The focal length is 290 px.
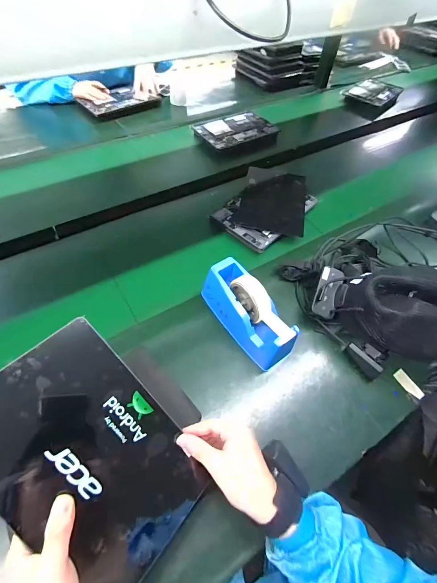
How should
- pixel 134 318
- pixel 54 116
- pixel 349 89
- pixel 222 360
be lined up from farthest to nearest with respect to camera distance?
pixel 349 89
pixel 54 116
pixel 134 318
pixel 222 360

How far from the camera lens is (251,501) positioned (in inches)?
12.75

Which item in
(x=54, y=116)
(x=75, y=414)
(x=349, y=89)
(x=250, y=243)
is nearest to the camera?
(x=75, y=414)

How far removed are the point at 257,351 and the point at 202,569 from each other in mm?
312

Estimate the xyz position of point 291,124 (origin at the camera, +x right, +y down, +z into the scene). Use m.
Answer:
(0.334, -0.759, 1.339)

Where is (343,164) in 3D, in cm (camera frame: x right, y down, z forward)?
(66.0, -66.7, 155.0)

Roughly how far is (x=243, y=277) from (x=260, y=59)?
44.48 inches

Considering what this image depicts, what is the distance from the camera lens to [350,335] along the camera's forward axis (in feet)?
1.831

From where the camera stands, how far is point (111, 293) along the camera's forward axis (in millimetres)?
610

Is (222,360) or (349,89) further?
(349,89)

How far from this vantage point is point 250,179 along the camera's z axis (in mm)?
804

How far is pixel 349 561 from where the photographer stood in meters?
0.314

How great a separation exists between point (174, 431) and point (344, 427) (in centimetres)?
29.8

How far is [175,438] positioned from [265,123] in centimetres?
103.5

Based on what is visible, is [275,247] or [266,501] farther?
[275,247]

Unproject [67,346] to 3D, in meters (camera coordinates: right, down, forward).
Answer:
(-0.169, 0.061, 0.328)

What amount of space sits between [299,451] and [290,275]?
1.111 ft

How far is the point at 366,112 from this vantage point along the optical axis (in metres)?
1.244

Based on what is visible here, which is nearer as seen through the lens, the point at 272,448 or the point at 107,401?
the point at 107,401

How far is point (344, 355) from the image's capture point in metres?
0.559

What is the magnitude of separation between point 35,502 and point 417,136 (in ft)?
8.563

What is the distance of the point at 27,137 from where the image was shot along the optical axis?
1004 millimetres

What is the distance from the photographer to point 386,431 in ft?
1.645
